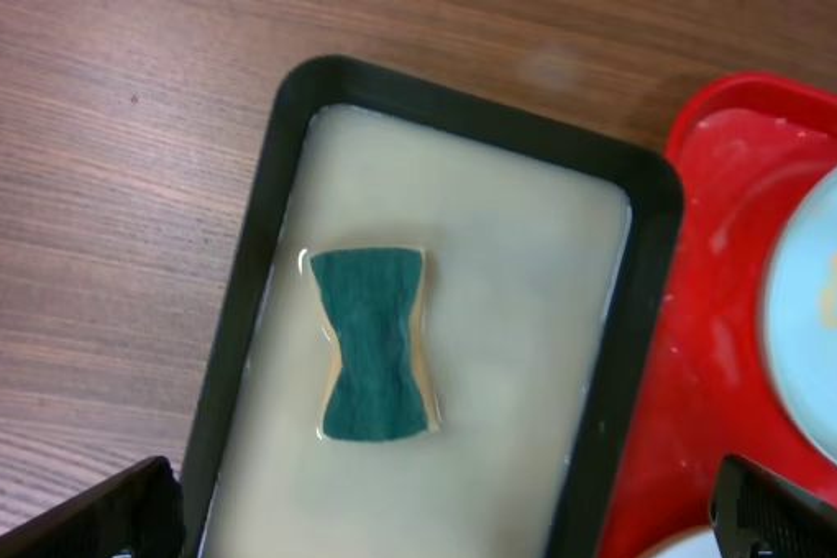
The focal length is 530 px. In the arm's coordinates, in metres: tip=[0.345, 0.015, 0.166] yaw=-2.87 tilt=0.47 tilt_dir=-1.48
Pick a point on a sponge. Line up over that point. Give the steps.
Sponge: pixel (378, 409)
Where the gripper would land: (413, 369)
Offset right in the picture ≈ -0.016 m
Offset up in the picture ≈ -0.016 m
Picture right, in the arm's axes = (cos(yaw), sin(yaw)) = (cos(-2.87), sin(-2.87)) = (-0.963, -0.268)
Picture up, in the arm's axes = (-sin(yaw), cos(yaw)) = (0.268, -0.963)
Move = offset right × picture right + offset up × picture up = -0.016 × (-0.963, -0.268) + (-0.016) × (0.268, -0.963) = (0.011, 0.020) m
Goal = tip + move = (0.345, 0.015) + (0.011, 0.020) = (0.356, 0.035) m
Length of the move = √(0.011² + 0.020²) = 0.023 m
Lined up to begin with (within 0.02 m)? 0.023 ≥ 0.02, so no
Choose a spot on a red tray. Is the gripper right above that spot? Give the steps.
Red tray: pixel (765, 132)
Where the gripper would land: (413, 369)
Offset right in the picture ≈ 0.189 m
Offset up in the picture ≈ 0.126 m
Picture right, in the arm's axes = (cos(yaw), sin(yaw)) = (cos(-2.87), sin(-2.87)) = (-0.963, -0.268)
Picture up, in the arm's axes = (-sin(yaw), cos(yaw)) = (0.268, -0.963)
Move = offset right × picture right + offset up × picture up = 0.189 × (-0.963, -0.268) + 0.126 × (0.268, -0.963) = (-0.148, -0.172) m
Goal = tip + move = (0.345, 0.015) + (-0.148, -0.172) = (0.197, -0.157) m
Length of the move = √((-0.148)² + (-0.172)²) = 0.227 m
Lined up (within 0.02 m)? 0.227 ≥ 0.02, so no
